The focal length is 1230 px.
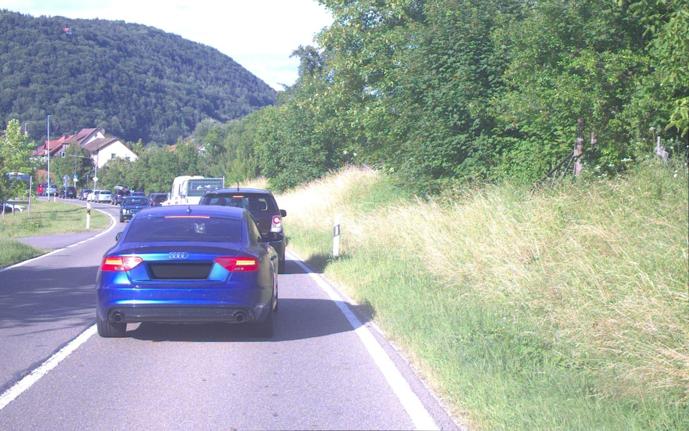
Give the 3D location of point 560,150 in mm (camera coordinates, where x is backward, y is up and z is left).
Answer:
(-32908, 1616, -5847)

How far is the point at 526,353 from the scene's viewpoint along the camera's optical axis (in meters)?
10.8

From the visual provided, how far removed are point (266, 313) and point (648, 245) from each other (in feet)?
17.4

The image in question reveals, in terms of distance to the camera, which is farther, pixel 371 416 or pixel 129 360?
pixel 129 360

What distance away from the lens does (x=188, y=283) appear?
11.9m

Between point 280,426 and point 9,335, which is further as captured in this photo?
point 9,335

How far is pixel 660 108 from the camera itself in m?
21.7

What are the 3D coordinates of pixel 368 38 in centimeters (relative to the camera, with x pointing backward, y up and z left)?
(-4191, 582, -90)

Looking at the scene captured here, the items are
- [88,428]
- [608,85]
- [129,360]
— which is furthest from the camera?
[608,85]

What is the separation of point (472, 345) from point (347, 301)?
6237 millimetres

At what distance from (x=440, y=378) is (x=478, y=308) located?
3985 mm

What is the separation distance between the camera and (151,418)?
836 cm

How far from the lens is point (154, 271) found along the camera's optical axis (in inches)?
469

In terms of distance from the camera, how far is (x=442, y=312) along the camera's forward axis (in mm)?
13663

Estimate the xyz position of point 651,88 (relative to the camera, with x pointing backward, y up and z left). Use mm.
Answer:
(-22694, 2241, -5703)

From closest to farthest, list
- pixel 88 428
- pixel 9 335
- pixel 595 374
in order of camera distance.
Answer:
pixel 88 428, pixel 595 374, pixel 9 335

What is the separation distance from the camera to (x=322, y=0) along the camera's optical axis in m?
43.3

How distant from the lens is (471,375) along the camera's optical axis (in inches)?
374

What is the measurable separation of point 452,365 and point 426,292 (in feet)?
19.8

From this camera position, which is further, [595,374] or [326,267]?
[326,267]

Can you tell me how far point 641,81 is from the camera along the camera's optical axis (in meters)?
23.2

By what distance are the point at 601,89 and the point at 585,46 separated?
1059 mm

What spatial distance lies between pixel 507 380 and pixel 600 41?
14.2 metres
